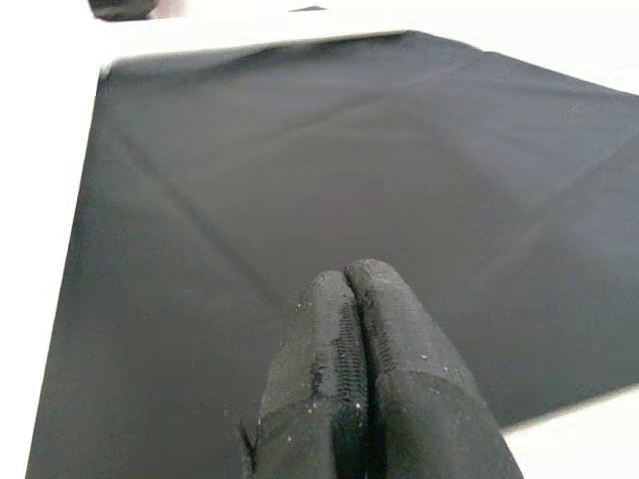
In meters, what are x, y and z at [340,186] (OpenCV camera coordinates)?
(0.015, -0.041, 0.314)

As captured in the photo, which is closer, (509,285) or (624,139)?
(509,285)

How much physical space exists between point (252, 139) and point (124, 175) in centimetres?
11.2

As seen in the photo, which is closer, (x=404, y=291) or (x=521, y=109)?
(x=404, y=291)

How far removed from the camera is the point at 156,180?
0.317m

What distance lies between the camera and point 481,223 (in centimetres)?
28.1

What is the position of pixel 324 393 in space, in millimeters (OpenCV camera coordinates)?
(1, 22, 58)

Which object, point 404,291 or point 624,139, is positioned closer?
point 404,291

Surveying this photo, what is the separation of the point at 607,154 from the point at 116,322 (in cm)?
40.7

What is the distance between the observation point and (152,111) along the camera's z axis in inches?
16.17

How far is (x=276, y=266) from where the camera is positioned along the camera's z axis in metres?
0.246

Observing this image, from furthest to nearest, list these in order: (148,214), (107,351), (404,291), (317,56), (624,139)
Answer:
1. (317,56)
2. (624,139)
3. (148,214)
4. (107,351)
5. (404,291)

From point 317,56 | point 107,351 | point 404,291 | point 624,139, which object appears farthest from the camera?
point 317,56

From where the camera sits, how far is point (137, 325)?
0.212m

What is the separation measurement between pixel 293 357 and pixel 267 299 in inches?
6.45

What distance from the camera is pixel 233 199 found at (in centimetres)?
30.0

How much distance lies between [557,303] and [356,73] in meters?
0.369

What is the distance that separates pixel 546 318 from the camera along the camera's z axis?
0.223 m

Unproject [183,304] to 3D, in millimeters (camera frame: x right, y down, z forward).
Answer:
(-75, 36, 224)

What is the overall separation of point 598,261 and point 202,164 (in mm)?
296

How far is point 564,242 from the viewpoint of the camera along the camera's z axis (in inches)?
10.54

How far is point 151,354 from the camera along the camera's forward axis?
0.655 ft

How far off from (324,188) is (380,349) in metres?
0.253
